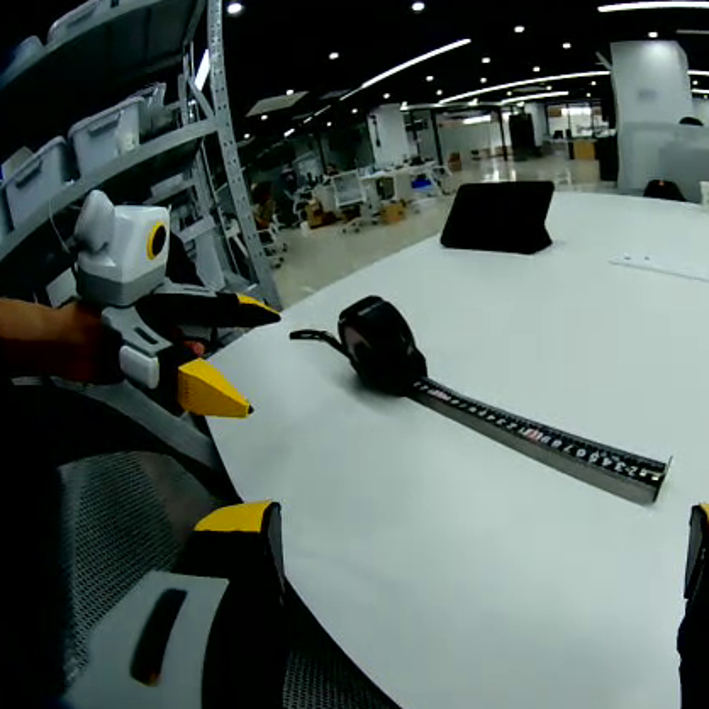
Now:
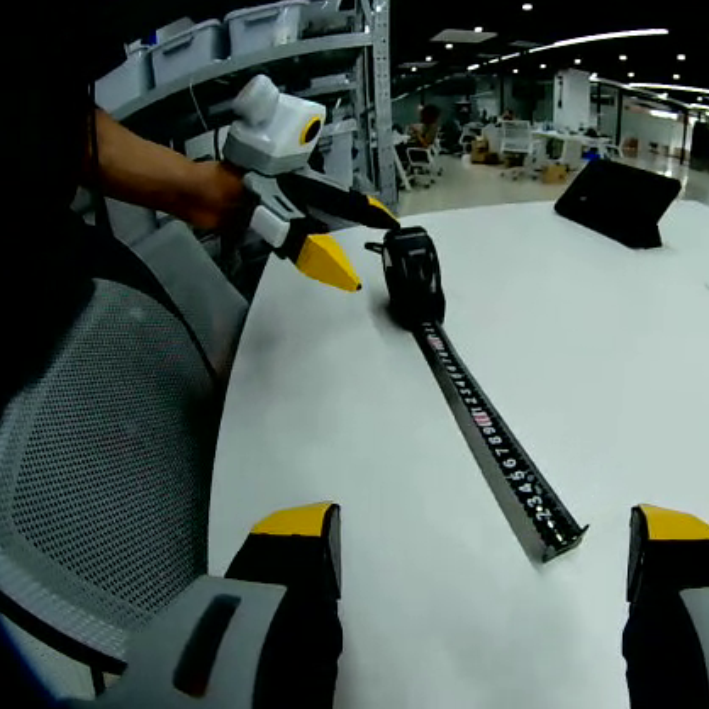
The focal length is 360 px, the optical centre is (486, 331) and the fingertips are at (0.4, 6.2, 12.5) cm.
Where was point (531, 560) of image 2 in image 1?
[645, 506]
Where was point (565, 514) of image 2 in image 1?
[647, 461]
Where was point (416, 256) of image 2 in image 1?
[385, 324]
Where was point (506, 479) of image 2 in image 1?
[588, 466]
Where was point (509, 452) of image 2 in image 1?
[574, 445]
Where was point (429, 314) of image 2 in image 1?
[415, 374]
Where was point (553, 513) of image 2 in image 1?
[639, 465]
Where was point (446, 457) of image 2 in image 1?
[526, 479]
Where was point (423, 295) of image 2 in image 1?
[401, 359]
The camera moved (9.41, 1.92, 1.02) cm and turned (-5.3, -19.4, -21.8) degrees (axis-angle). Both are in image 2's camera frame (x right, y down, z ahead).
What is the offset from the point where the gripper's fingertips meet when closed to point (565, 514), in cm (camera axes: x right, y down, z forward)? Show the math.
Match in image 1: (647, 461)
Lens distortion: large, but it has little effect on this depth
With the camera's turn undone = (647, 461) rotated by (5.3, 19.4, 21.8) degrees = (740, 532)
Parallax in x = 740 - 565 = 175 px
Pixels from centre = 740 - 486 = 254 px
Depth = (focal length * move right - pixels from centre * move ahead) / parallax = (360 * 9.41 - 254 * 1.02) / 175 = (3387.6 - 259.08) / 175 = 3128.52 / 175 = 17.9 cm
Right of the camera: about 4.4 cm
Down from the camera: about 10.3 cm
Offset = (right, down, depth) - fingertips = (4.4, 10.3, 17.9) - (0.4, 6.2, 12.5) = (4.0, 4.1, 5.4) cm
Is that point where the fingertips would close? no
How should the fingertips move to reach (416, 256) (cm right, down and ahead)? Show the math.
Match in image 1: (385, 324)
Lens distortion: small
With the camera's turn undone = (385, 324) rotated by (5.3, 19.4, 21.8) degrees = (522, 278)
Parallax in x = 522 - 416 = 106 px
Pixels from centre = 522 - 486 = 36 px
Depth = (focal length * move right - pixels from centre * move ahead) / parallax = (360 * 9.41 - 36 * 1.02) / 106 = (3387.6 - 36.72) / 106 = 3350.88 / 106 = 31.6 cm
Right of the camera: about -6.4 cm
Down from the camera: about -6.7 cm
Offset = (right, down, depth) - fingertips = (-6.4, -6.7, 31.6) - (0.4, 6.2, 12.5) = (-6.8, -12.9, 19.1) cm
Is that point where the fingertips would close? no
